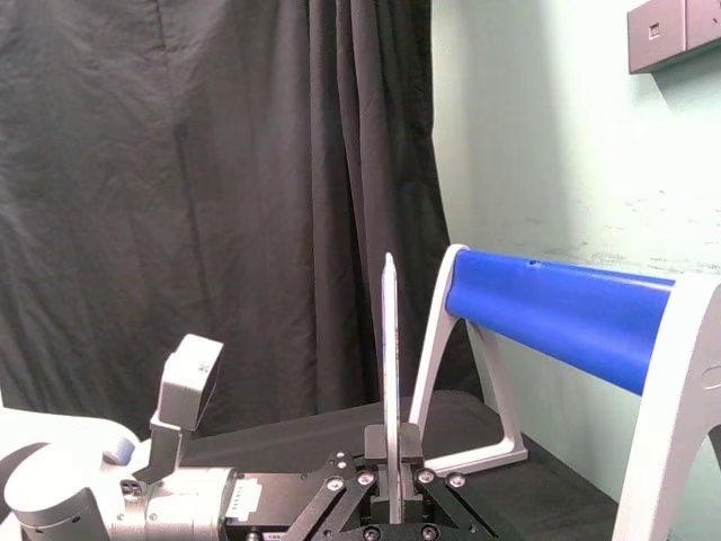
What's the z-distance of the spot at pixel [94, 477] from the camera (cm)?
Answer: Roughly 30.9 cm from the viewpoint.
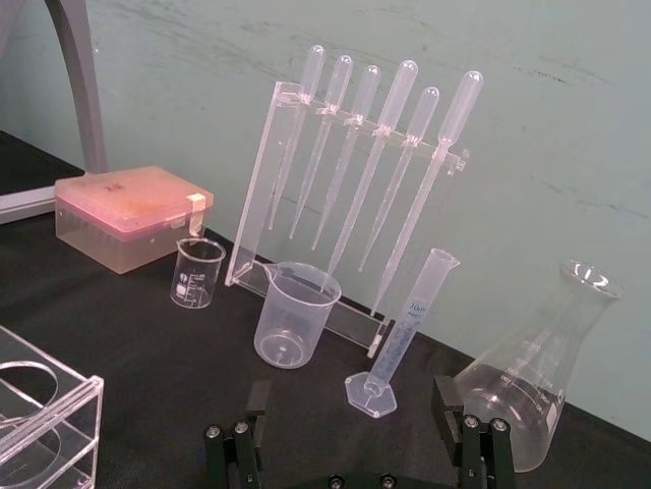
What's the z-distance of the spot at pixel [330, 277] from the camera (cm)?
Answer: Roughly 31.9 cm from the viewpoint.
